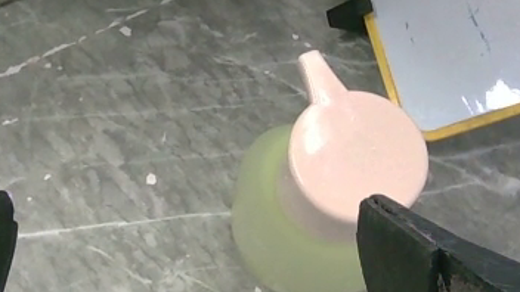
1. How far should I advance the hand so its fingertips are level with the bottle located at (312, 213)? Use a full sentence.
The remaining forward travel before the fingers are even with the bottle located at (312, 213) is 1 inch.
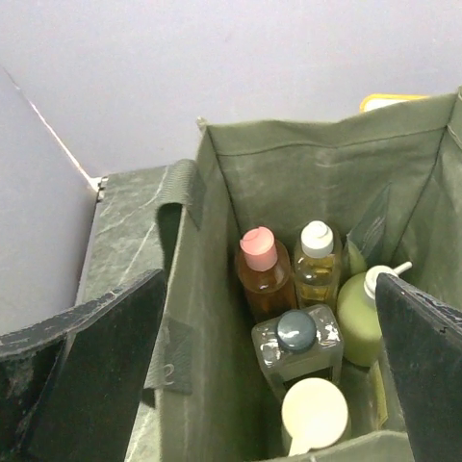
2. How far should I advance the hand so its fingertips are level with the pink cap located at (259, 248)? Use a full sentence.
The remaining forward travel before the fingers are even with the pink cap located at (259, 248) is 5 inches.
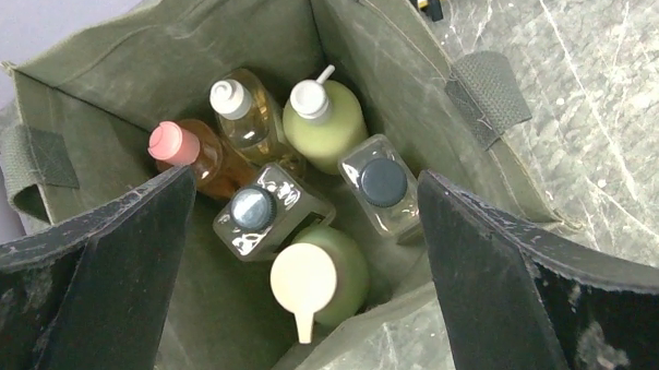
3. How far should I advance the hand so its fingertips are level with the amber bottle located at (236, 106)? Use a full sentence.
The remaining forward travel before the fingers are even with the amber bottle located at (236, 106) is 6 inches.
